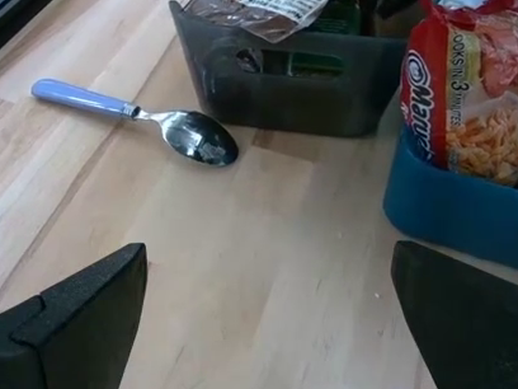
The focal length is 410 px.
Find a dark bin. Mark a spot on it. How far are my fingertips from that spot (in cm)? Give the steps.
Where the fingertips would meet: pixel (271, 259), depth ≈ 11.0 cm
Dark bin: pixel (312, 103), depth ≈ 24.3 cm
Forward = object depth - fingertip depth = 24.3 - 11.0 = 13.3 cm
Right of the fingertips ≈ 3.7 cm
Down from the fingertips ≈ -6.8 cm
Straight-line distance = sqrt(forward^2 + right^2 + down^2) = sqrt(13.3^2 + 3.7^2 + (-6.8)^2) = 15.4 cm
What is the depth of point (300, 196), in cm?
24.4
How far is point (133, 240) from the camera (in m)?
0.23
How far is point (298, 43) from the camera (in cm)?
20.8
